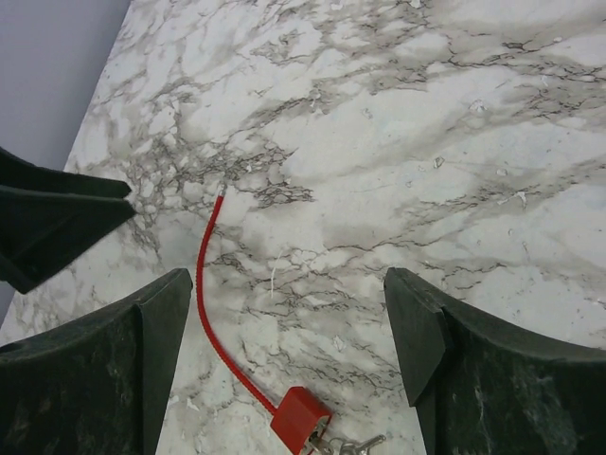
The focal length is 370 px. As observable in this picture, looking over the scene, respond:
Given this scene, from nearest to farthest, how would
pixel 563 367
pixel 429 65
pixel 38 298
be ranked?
pixel 563 367 < pixel 429 65 < pixel 38 298

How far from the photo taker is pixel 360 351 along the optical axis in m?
0.253

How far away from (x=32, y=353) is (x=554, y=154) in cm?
25.9

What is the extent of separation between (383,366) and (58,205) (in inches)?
9.39

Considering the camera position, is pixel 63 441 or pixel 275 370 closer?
pixel 63 441

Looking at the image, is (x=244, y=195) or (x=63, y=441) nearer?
(x=63, y=441)

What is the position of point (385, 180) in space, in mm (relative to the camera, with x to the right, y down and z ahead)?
(60, -36, 278)

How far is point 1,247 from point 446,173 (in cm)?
28.9

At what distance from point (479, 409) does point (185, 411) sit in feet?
1.039

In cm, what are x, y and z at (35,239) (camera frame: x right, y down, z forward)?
(-17.6, 0.7, 24.1)

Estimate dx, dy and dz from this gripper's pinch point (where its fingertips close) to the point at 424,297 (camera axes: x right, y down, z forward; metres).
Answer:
(0.042, 0.001, -0.041)

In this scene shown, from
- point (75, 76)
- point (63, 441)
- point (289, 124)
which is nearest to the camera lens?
point (63, 441)

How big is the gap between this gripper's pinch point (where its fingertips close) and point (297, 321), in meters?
0.148

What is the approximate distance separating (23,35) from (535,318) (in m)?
0.787

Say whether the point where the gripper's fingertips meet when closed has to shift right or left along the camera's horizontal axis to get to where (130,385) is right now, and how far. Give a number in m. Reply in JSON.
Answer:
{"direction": "left", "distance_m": 0.038}

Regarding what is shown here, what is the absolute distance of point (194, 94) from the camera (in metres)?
0.466

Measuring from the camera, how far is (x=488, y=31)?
0.265 meters

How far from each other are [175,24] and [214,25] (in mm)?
107

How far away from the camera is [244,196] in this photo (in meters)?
0.361

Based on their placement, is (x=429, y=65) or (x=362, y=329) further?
(x=429, y=65)

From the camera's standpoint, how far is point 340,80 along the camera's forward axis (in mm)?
332

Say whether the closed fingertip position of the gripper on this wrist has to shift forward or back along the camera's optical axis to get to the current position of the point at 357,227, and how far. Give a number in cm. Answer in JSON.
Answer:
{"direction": "forward", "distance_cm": 13.2}

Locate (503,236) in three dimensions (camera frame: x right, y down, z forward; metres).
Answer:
(0.119, 0.004, 0.222)

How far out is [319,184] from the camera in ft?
1.026

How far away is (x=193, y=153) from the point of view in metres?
0.431

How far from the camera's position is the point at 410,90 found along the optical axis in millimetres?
288

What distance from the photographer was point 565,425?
0.055 metres
